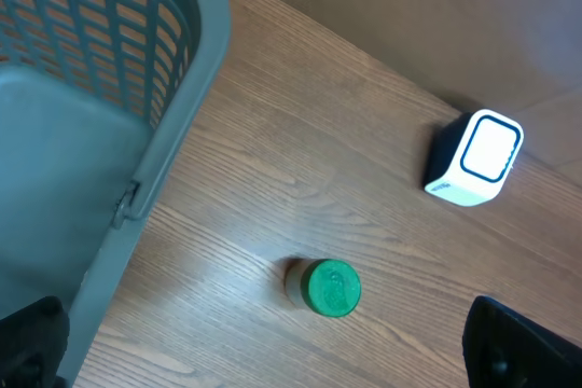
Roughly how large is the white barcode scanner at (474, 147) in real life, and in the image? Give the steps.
Real size ≈ 13.8 cm
Opposite edges: (451, 200), (491, 111)
Size in the image = √((491 - 451)² + (200 - 111)²) = 98 px
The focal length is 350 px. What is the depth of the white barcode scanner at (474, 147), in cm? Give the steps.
Distance = focal length × real size / size in the image = 350 × 13.8 / 98 = 49.3 cm
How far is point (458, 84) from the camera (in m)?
0.55
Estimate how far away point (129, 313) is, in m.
0.43
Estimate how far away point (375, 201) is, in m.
0.53
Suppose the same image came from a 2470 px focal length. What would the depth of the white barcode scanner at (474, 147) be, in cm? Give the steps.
Distance = focal length × real size / size in the image = 2470 × 13.8 / 98 = 347.8 cm
